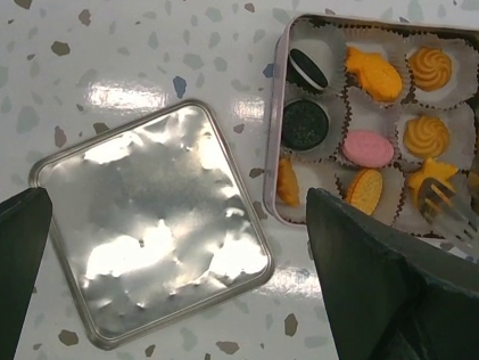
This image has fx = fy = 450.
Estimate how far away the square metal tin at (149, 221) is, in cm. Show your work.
Actual span ≈ 18.7 cm
Opposite edges: (112, 129), (188, 315)
Apparent span = √((188 − 112)² + (315 − 129)²) = 201 px
Depth = focal length × actual span / apparent span = 450 × 18.7 / 201 = 41.9 cm
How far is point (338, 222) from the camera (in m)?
0.12
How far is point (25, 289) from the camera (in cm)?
12.6
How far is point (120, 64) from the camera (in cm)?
43.2
